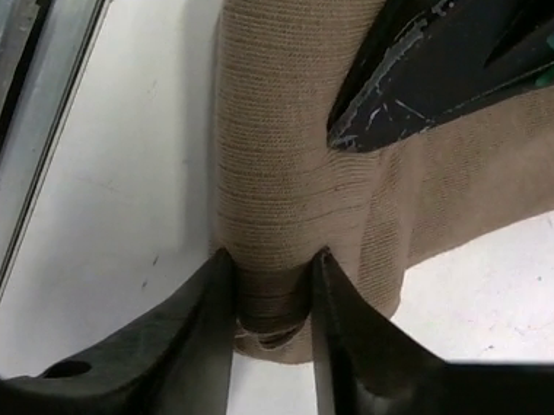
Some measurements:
Prompt: Are the camera and the surface at 83,386 separated by more than 10 centimetres?
Response: no

Prompt: Need depth of the surface at 248,0 from the camera. In centimeters, please.
Response: approximately 11.6 centimetres

Prompt: How far does the camera sit from the surface at 69,315, in centimeters?
Response: approximately 15.6 centimetres

Prompt: Tell me how far into the scene the surface at 373,102 sits, measured from the camera. In centimeters, please.
Response: approximately 11.9 centimetres

Prompt: Which is nearer to us in this shot, the surface at 270,379 or the surface at 372,2?
Response: the surface at 372,2

Prompt: Find the distance between the surface at 527,134 and the camera. In centimeters, please.
Response: approximately 15.7 centimetres

Prompt: Q: distance between the surface at 83,386 and the surface at 69,315, in centimeters?
Response: approximately 9.7 centimetres

Prompt: Any idea how far the surface at 270,379 is from the surface at 372,2, in centimeters?
Response: approximately 11.9 centimetres

